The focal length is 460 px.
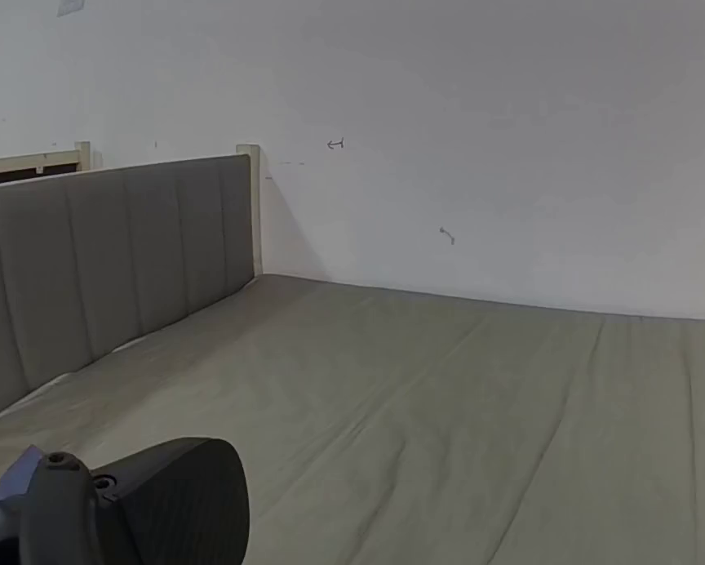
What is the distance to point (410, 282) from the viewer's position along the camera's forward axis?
130.5cm

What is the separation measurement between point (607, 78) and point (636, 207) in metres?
0.343

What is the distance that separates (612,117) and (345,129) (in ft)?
2.357

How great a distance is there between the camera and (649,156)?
94.4 centimetres

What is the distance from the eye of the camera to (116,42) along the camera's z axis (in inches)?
59.83

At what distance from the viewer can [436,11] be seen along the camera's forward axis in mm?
1056

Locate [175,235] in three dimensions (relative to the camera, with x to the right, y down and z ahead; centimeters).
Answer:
(-43.4, -9.9, 109.2)

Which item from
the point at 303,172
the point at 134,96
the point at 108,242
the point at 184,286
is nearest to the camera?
the point at 108,242

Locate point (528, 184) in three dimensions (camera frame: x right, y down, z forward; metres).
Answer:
(0.440, -0.247, 1.094)

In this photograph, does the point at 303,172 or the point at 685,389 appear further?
the point at 303,172

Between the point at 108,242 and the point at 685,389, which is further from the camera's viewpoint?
the point at 108,242

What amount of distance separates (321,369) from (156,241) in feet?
1.602

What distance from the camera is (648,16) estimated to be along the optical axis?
837mm

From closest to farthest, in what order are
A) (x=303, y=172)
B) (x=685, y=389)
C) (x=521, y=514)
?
(x=521, y=514), (x=685, y=389), (x=303, y=172)

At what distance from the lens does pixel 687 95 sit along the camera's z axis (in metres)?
0.856

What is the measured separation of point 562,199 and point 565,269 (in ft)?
0.622

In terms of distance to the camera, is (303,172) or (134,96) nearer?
(303,172)

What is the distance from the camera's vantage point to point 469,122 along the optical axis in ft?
3.635

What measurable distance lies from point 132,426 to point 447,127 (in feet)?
3.192

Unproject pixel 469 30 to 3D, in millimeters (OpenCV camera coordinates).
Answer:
(267, -641, 1037)

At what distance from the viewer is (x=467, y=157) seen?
3.732 ft

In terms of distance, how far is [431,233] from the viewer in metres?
1.238

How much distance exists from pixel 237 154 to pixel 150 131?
48.8 centimetres
